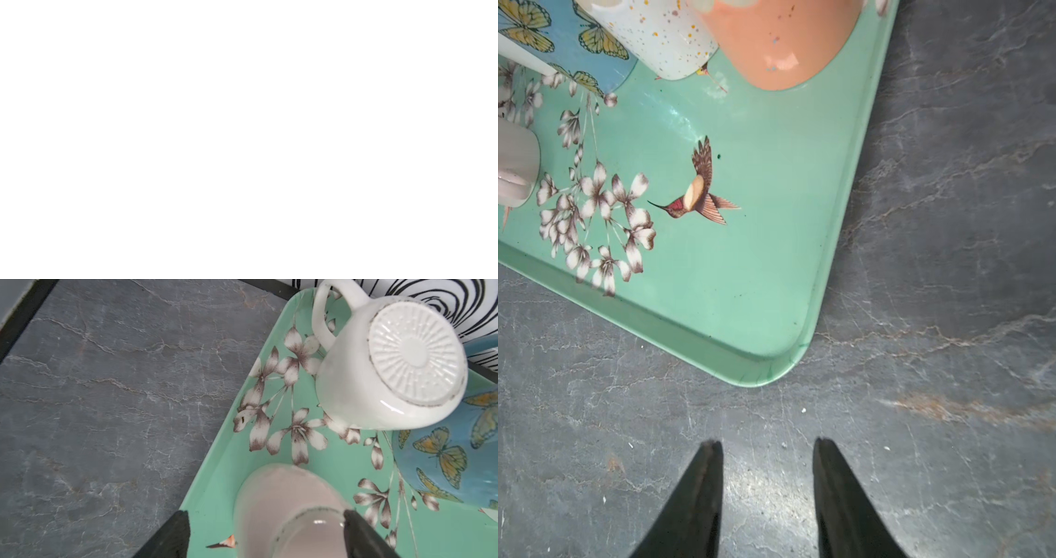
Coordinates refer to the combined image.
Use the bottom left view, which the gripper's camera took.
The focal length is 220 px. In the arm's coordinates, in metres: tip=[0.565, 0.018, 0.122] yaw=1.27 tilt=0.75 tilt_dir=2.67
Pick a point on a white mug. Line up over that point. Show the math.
White mug: at (381, 370)
Where the gripper would land: (248, 488)
Gap right in the image ≈ 0.078 m
Gap up in the image ≈ 0.073 m
Image right, in the arm's axes = (cos(yaw), sin(yaw)) = (cos(1.27), sin(1.27)) = (0.296, 0.955)
Image up, in the arm's axes = (-sin(yaw), cos(yaw)) = (-0.955, 0.296)
Move = gap right × image right + gap up × image up = 0.078 × (0.296, 0.955) + 0.073 × (-0.955, 0.296) = (-0.047, 0.096) m
Goal = tip + move = (0.565, 0.018) + (-0.047, 0.096) = (0.518, 0.114) m
Distance to move = √((-0.047)² + 0.096²) = 0.107 m
Lined up before moving (within 0.02 m)? 0.107 ≥ 0.02, so no
